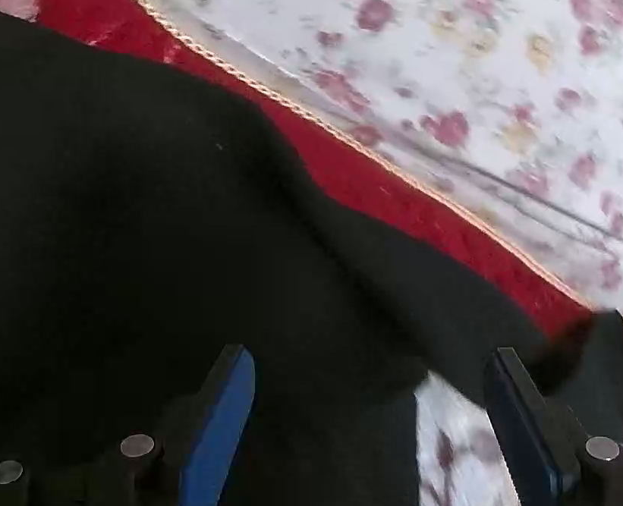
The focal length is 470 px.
Input: Point to a floral sheet.
Output: (524, 15)
Input: The surface at (386, 237) is how far from the camera? Answer in m.
Output: 0.215 metres.
